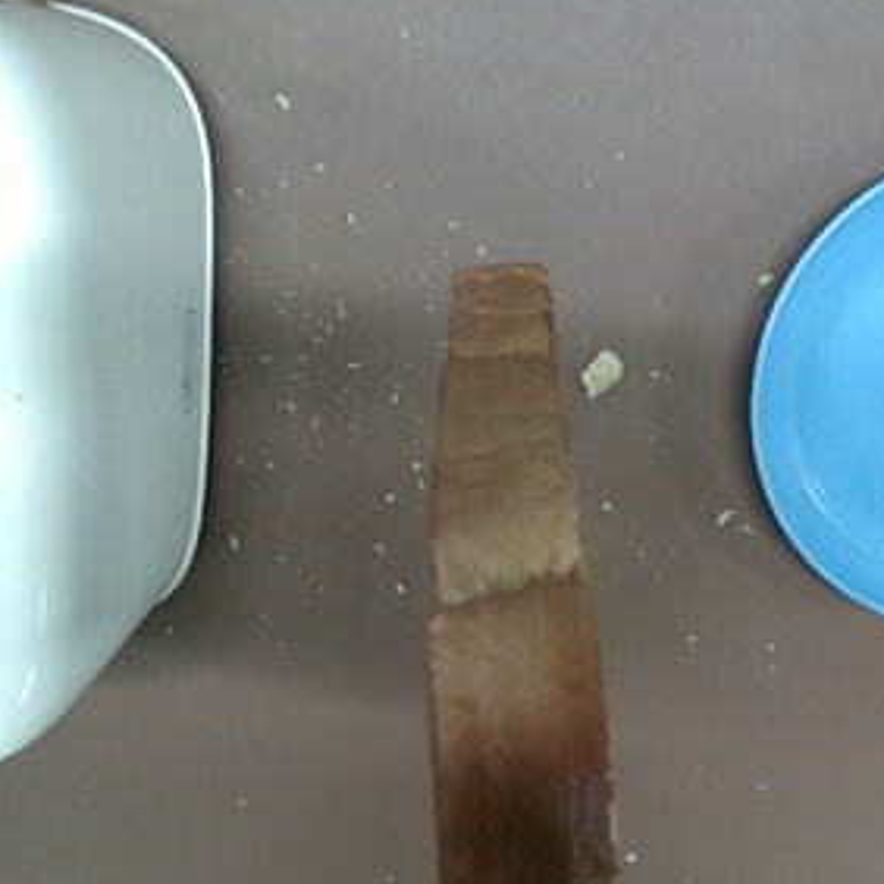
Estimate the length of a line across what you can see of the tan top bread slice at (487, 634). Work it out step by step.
Physical span ≈ 1.8 cm
Endpoints: (430, 638), (592, 627)
Span in the image = √((592 - 430)² + (638 - 627)²) = 162 px
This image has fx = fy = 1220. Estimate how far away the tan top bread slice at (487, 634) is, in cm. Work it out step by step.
Distance from the camera = focal length × physical span / span in the image = 1220 × 1.8 / 162 = 13.6 cm
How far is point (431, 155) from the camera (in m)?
0.46
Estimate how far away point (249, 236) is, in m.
0.47
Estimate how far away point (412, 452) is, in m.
0.49
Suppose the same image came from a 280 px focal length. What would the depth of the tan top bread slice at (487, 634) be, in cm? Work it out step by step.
Distance from the camera = focal length × physical span / span in the image = 280 × 1.8 / 162 = 3.1 cm
